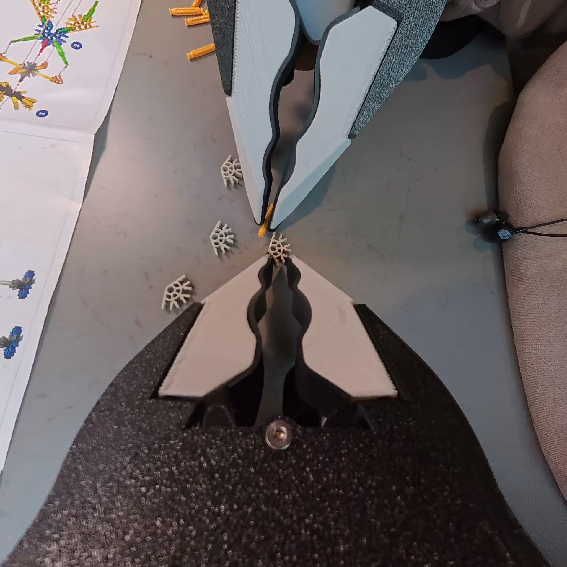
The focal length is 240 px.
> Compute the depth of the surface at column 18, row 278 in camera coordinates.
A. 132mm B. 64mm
A
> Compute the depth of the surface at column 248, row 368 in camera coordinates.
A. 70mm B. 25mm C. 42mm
A
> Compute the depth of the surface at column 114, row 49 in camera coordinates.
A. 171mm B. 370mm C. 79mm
A
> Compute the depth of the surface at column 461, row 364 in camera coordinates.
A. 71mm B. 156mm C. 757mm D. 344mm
B
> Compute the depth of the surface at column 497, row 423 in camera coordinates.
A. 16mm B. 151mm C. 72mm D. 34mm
B
